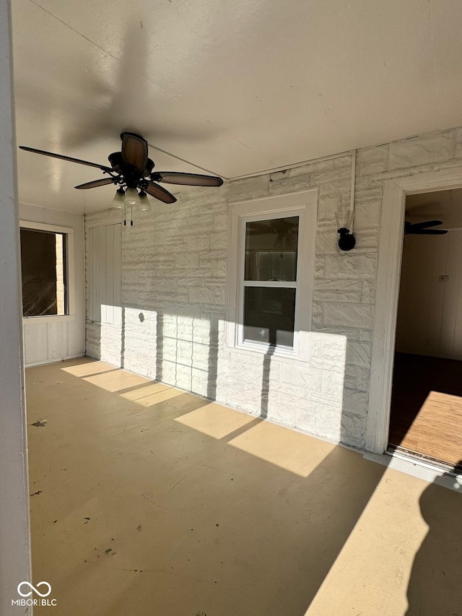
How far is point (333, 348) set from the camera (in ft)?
8.87

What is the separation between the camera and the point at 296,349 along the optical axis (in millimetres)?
2977

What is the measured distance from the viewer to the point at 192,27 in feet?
4.38

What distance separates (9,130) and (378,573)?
7.18 feet

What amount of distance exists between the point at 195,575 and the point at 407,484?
1.60 m

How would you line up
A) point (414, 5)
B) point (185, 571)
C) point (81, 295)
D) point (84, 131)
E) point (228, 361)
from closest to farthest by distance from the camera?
1. point (414, 5)
2. point (185, 571)
3. point (84, 131)
4. point (228, 361)
5. point (81, 295)

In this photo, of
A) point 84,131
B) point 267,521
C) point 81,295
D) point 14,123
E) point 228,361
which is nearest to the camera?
point 14,123

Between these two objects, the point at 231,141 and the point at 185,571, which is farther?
the point at 231,141

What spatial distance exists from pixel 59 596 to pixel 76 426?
5.78 feet

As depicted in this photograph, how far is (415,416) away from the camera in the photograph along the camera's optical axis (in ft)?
10.5

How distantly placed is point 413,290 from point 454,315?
2.69 ft

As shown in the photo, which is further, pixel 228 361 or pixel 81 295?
pixel 81 295

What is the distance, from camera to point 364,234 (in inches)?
99.3

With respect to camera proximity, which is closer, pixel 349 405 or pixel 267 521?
pixel 267 521

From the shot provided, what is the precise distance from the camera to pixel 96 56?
5.00 feet

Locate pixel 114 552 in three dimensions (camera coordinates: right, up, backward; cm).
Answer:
(-60, -127, -158)

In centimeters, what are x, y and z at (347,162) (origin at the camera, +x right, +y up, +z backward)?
(99, 123, -259)

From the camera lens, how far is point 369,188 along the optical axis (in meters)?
2.49

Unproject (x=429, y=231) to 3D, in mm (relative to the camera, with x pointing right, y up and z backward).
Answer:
(2846, 1095, -4363)

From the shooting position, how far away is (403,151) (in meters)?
2.33

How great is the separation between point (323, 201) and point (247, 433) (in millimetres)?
2245

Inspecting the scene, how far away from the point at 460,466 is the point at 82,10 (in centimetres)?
356

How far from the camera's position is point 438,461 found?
2387 millimetres
